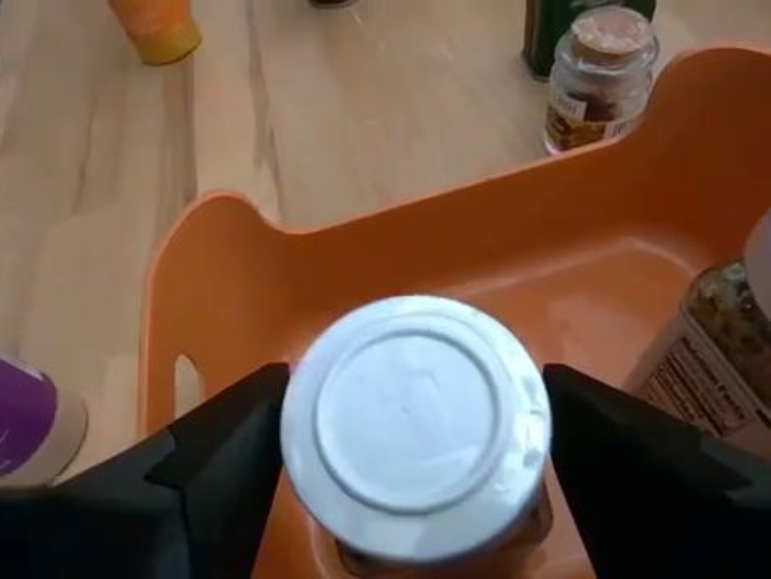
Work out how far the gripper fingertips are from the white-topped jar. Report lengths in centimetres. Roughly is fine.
3 cm

